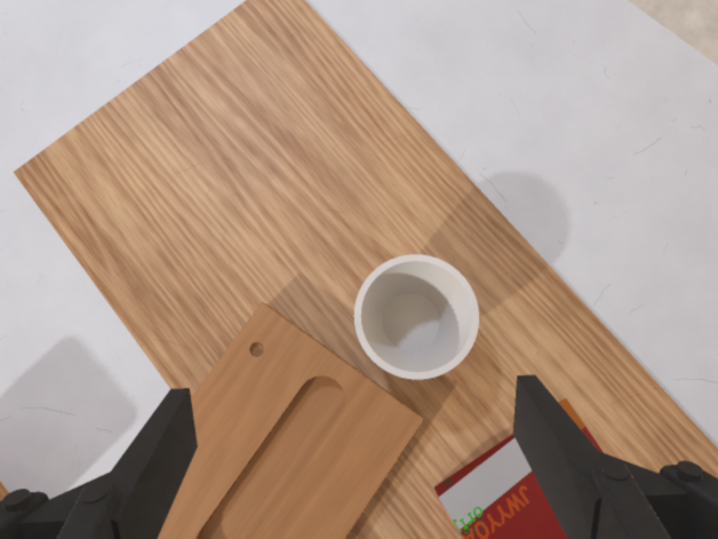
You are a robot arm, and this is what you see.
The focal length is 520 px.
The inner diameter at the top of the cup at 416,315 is 6.0 centimetres.
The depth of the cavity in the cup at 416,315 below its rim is 4.6 centimetres.
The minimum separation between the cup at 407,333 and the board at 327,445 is 1.6 centimetres.
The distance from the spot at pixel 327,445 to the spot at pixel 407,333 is 8.3 centimetres.
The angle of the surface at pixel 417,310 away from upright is 90 deg.
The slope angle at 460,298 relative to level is 78 deg.
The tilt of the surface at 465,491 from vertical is 76 deg.
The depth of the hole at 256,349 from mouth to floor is 0.3 centimetres.
